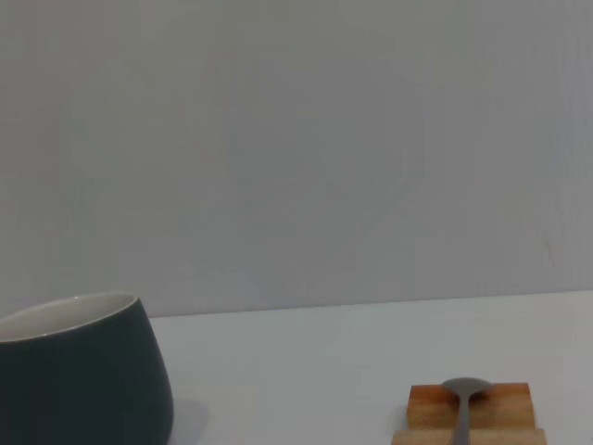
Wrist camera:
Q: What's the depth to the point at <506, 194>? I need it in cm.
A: 51 centimeters from the camera.
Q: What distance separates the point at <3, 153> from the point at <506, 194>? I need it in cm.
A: It comes to 48 centimeters.
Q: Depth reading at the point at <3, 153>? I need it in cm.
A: Approximately 56 centimeters.
